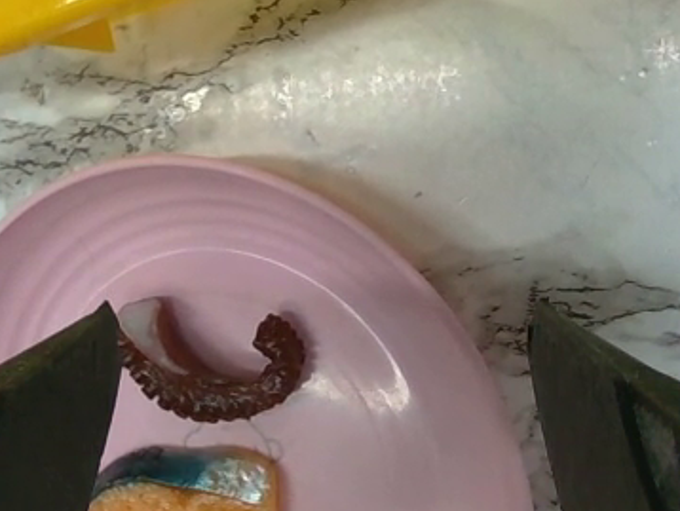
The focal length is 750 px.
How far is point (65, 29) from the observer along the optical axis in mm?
175

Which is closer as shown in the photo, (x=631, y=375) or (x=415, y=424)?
(x=631, y=375)

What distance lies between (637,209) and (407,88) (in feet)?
0.23

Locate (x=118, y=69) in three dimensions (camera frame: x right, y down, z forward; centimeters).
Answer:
(-7.0, -5.9, 23.6)

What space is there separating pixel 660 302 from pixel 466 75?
0.08 metres

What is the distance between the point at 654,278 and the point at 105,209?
158mm

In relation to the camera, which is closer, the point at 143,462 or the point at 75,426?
the point at 75,426

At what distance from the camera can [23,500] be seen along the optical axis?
0.354 feet

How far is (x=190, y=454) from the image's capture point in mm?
242

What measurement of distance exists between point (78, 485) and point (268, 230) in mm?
109

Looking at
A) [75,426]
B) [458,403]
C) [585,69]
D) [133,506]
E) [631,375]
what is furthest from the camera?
[133,506]

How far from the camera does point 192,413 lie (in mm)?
224

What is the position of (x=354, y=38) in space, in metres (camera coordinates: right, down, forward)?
(0.004, -0.061, 0.208)

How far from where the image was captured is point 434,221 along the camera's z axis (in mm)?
209

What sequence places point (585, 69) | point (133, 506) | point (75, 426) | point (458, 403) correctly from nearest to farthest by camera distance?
point (75, 426)
point (585, 69)
point (458, 403)
point (133, 506)

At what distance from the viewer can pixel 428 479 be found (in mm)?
221

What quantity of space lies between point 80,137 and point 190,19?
2.20 inches

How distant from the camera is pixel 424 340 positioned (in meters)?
0.21

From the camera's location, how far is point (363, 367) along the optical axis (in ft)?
0.73

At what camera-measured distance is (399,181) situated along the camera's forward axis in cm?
21.1

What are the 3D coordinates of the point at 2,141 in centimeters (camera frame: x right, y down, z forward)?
(-11.6, -3.9, 25.7)

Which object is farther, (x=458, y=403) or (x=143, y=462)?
(x=143, y=462)
